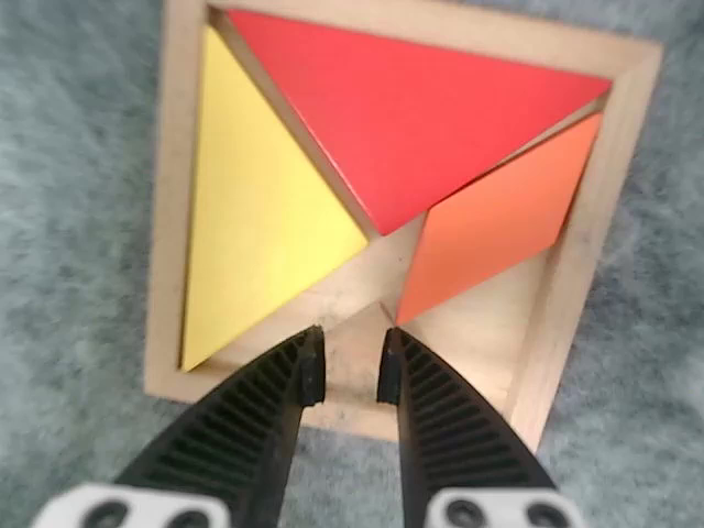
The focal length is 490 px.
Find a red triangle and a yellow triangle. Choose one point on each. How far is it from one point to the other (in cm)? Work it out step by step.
Red triangle: pixel (407, 110), depth ≈ 12.6 cm
Yellow triangle: pixel (254, 220), depth ≈ 13.6 cm
Offset in the image plane ≈ 4.9 cm
Depth offset = 13.6 − 12.6 = 1.0 cm
Straight-line distance = √(offset in the image plane² + depth offset²) = √(4.9² + 1.0²) = 5.0 cm
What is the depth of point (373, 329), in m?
0.150
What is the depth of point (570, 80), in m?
0.123
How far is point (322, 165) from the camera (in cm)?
13.6
